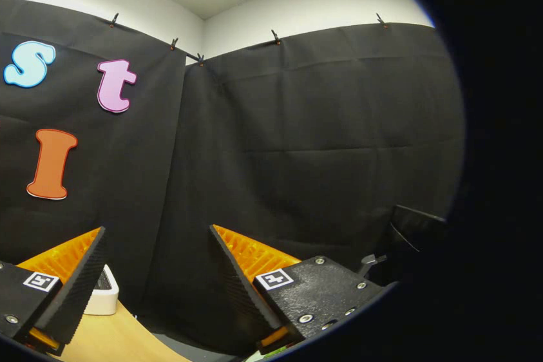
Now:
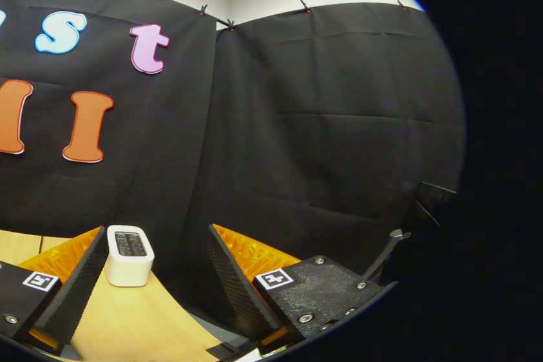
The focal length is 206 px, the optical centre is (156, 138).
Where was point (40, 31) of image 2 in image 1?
[10, 61]
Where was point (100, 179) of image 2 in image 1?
[64, 216]
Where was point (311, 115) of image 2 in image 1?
[277, 152]
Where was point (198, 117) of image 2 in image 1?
[162, 155]
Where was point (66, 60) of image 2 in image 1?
[32, 95]
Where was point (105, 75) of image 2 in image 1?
[70, 113]
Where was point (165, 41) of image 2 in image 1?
[133, 78]
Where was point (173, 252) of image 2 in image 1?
[144, 281]
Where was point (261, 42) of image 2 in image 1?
[229, 78]
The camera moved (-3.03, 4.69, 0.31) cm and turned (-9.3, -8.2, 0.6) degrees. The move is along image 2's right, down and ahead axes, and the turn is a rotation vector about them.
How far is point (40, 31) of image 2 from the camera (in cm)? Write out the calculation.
In image 1: (10, 61)
Lens distortion: too large to triangulate
Estimated depth ≈ 63.6 cm
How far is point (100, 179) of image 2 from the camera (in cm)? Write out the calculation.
In image 1: (64, 216)
Lens distortion: too large to triangulate
Estimated depth ≈ 82.1 cm
